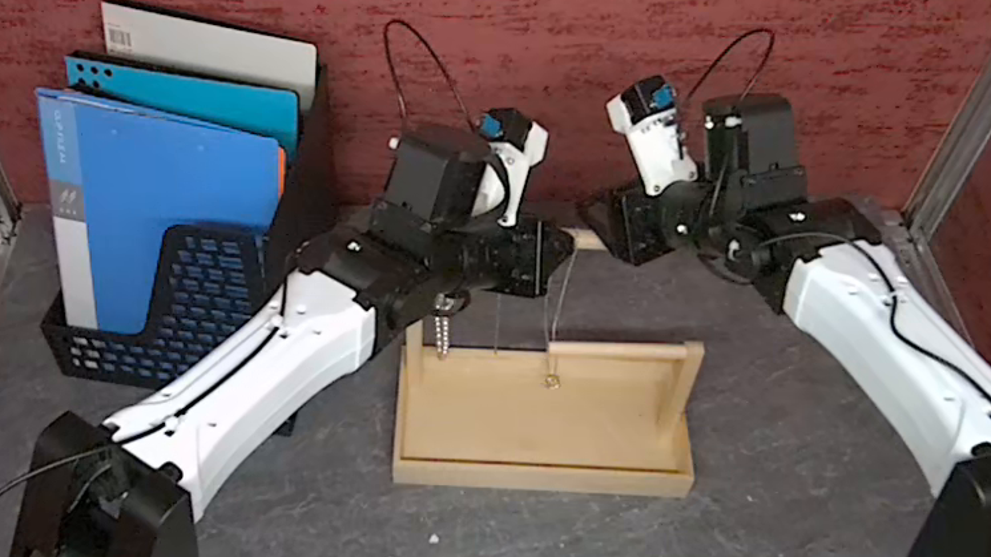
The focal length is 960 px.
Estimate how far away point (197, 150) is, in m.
0.880
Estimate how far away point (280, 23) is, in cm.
105.3
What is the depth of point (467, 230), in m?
0.734
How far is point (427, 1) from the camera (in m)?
1.024
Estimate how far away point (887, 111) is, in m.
1.152
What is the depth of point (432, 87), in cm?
111.5
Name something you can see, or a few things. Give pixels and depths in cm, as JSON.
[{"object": "white grey folder", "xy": [204, 49], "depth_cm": 99.7}]
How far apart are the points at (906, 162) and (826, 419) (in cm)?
39.1
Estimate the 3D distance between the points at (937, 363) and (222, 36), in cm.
72.5
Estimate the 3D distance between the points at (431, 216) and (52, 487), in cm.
30.3
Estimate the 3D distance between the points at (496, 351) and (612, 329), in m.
0.180
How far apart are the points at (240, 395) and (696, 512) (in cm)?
59.0
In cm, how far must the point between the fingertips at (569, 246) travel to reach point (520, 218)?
10.8
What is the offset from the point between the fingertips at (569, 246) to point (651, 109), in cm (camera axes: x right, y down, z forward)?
5.6, -10.7, -6.4
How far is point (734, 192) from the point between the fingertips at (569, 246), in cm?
17.7
